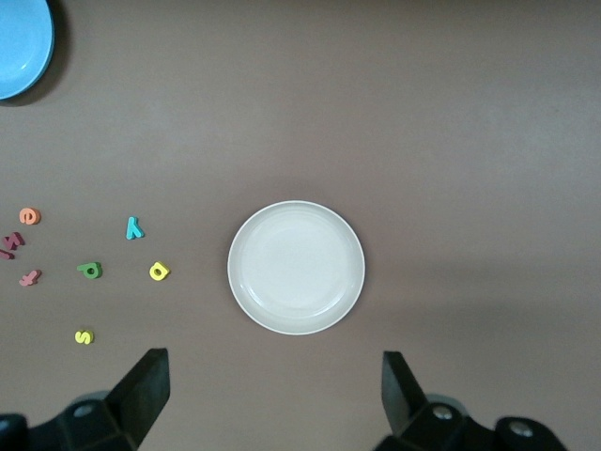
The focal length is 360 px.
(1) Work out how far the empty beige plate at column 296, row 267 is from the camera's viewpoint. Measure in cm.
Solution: The distance between the lens and the empty beige plate at column 296, row 267 is 54.4 cm.
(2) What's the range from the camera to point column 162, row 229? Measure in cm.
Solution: Point column 162, row 229 appears at a camera distance of 55.2 cm.
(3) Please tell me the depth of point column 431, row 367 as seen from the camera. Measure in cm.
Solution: In this image, the depth of point column 431, row 367 is roughly 56.0 cm.
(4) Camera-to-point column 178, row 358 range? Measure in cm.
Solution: The depth of point column 178, row 358 is 57.7 cm.
